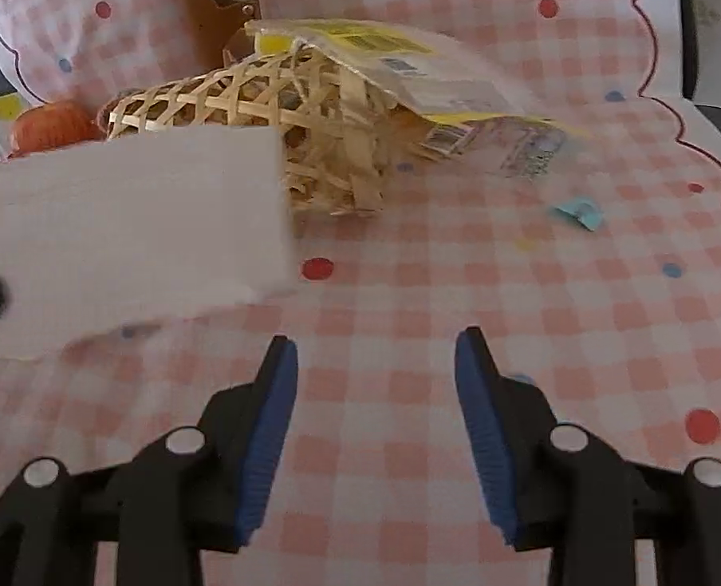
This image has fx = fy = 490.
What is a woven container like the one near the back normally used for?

Holding or carrying things

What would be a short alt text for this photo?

Robot gripper above a cluttered tabletop

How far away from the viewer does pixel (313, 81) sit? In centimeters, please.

Somewhere near 19.0 centimetres.

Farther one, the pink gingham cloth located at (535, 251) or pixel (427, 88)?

The pink gingham cloth located at (535, 251) is the more distant one.

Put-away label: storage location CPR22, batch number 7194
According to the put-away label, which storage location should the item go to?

CPR22

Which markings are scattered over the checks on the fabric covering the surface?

Coloured dots

